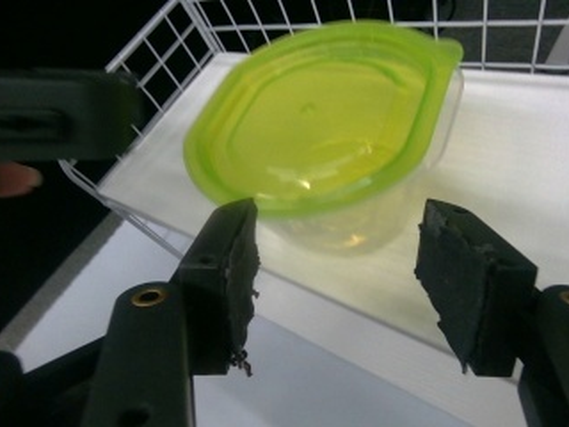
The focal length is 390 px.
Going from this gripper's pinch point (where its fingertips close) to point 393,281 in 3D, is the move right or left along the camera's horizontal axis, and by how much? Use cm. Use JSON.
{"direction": "right", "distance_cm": 3.4}

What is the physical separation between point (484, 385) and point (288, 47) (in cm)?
27.7

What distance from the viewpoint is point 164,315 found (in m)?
0.066

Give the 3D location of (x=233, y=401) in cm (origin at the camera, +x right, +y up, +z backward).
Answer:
(-4.7, -17.6, -36.4)

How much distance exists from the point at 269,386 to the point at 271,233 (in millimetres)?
219

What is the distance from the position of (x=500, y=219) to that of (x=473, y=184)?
0.073ft

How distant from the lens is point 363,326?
0.346m

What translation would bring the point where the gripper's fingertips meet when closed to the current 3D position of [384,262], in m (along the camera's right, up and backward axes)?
(0.031, -0.015, -0.058)

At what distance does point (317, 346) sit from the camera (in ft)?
1.190

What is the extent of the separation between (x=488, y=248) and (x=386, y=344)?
0.281 metres

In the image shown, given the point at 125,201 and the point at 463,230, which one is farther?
the point at 125,201

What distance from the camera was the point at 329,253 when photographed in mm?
182

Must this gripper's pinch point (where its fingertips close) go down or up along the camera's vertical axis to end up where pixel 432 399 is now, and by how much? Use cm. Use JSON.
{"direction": "down", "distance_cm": 13.8}

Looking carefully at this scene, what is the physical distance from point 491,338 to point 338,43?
0.502 feet

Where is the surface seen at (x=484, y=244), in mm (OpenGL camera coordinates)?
(40, -6, -75)

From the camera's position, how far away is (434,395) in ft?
0.970

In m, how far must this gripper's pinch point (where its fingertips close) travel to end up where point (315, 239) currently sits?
0.075

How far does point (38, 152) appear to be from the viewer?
12.1cm

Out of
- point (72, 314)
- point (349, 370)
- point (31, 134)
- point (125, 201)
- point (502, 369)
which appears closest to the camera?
point (502, 369)

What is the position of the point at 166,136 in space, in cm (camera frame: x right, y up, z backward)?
(-8.5, 5.6, -28.1)

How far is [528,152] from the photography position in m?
0.178

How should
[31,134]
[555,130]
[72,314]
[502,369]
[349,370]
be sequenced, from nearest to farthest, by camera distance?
1. [502,369]
2. [31,134]
3. [555,130]
4. [349,370]
5. [72,314]

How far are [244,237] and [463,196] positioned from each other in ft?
0.416

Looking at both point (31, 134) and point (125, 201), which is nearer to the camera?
point (31, 134)

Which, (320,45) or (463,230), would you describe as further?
(320,45)

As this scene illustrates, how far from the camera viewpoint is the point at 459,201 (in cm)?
17.6

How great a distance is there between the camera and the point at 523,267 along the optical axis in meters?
0.068
